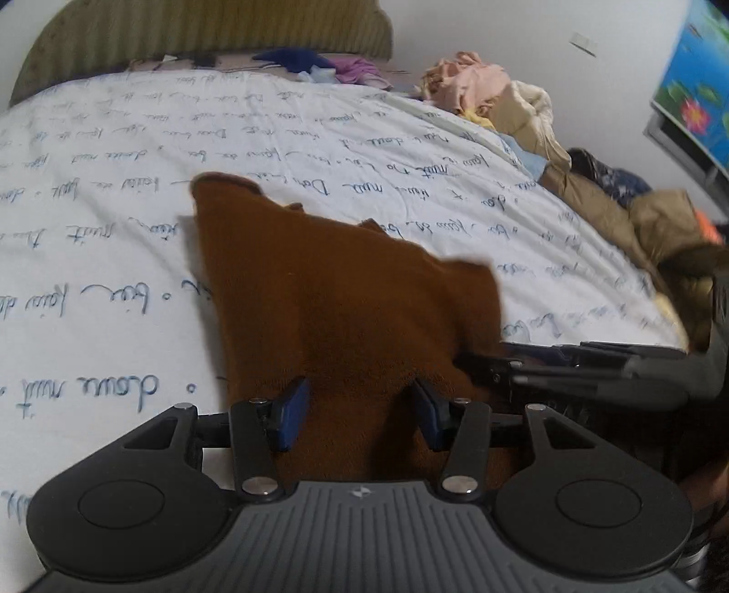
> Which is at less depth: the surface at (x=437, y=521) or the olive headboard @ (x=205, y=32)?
The surface at (x=437, y=521).
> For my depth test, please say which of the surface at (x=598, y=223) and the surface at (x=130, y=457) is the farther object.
The surface at (x=598, y=223).
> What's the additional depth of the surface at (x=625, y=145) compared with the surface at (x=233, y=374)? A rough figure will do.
50 inches.
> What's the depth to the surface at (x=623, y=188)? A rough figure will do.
30 inches.
